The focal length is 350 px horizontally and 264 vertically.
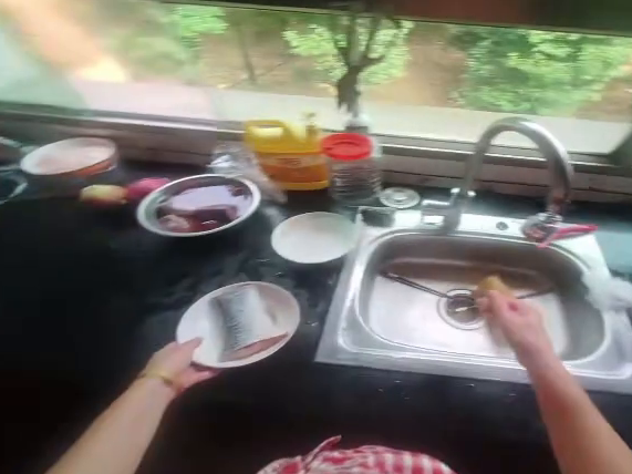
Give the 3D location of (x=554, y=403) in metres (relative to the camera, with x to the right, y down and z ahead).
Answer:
(0.236, 0.221, 0.323)

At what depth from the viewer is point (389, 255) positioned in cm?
79.0

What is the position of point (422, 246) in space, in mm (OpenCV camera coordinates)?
(237, 28, 752)

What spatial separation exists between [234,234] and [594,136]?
2.731 feet

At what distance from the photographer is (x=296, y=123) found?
672 mm

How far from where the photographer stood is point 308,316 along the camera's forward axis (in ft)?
2.04

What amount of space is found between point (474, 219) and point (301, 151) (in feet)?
1.29

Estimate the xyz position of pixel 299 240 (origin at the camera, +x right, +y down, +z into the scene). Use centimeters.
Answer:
(-2.6, 0.8, 68.5)

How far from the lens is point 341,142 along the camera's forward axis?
0.65 meters

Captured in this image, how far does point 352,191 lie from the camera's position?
0.76 meters

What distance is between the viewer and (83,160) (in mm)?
829

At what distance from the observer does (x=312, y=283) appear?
2.155 feet

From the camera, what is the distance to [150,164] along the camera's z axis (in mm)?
941

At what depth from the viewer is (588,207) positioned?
2.330ft
